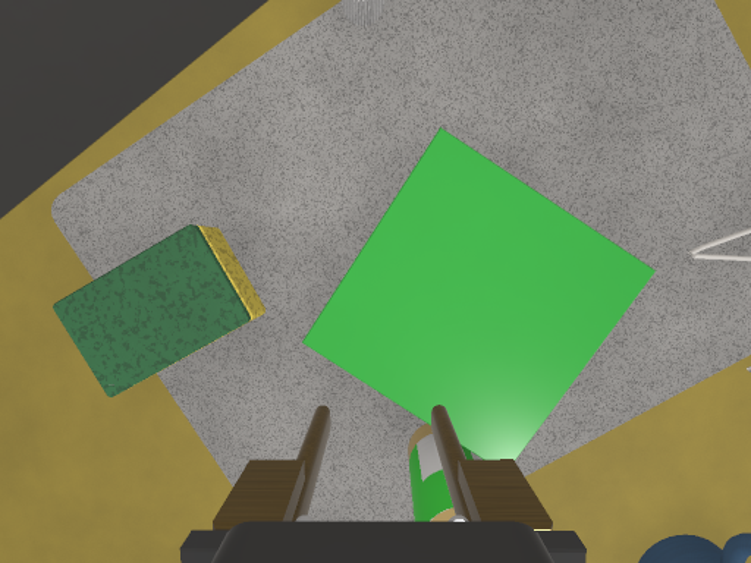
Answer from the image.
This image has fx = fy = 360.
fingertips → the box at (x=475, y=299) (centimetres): 8.2
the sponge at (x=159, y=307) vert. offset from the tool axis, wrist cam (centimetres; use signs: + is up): +4.4
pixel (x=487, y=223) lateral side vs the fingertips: right
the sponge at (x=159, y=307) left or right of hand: left
